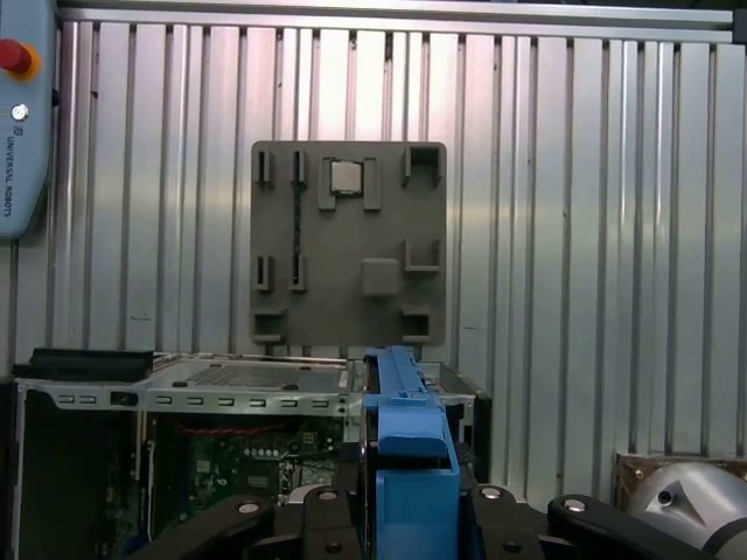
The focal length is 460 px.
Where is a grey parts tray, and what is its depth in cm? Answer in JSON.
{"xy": [348, 215], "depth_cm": 49.0}
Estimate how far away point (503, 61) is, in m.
0.504
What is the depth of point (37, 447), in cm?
34.3
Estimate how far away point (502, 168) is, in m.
0.503
